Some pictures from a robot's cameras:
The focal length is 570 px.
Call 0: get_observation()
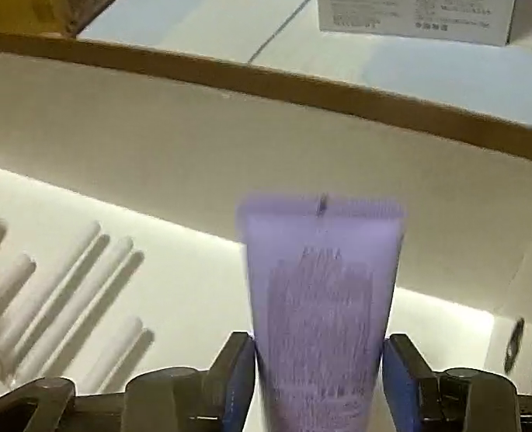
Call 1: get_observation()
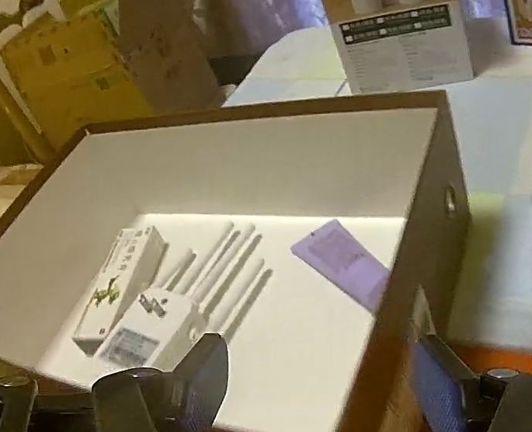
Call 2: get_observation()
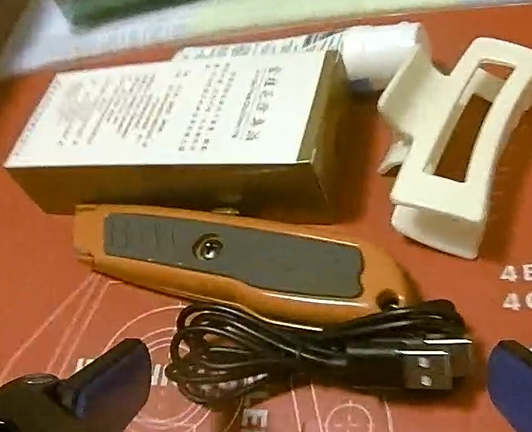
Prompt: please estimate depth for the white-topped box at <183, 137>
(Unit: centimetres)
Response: 21.5 cm

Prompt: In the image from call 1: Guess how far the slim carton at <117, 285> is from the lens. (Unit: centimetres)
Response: 48.1 cm

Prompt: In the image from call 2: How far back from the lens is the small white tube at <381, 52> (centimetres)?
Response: 22.7 cm

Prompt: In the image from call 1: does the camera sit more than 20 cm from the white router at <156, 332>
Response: yes

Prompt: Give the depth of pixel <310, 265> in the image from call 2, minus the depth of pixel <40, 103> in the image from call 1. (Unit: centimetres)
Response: -118.3 cm

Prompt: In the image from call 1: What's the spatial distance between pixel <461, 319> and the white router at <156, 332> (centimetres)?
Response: 21.5 cm

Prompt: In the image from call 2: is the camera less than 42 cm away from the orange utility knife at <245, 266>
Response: yes

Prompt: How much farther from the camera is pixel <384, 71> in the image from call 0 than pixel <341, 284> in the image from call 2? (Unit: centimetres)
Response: 18.2 cm

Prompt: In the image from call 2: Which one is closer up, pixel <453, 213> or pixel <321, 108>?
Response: pixel <453, 213>

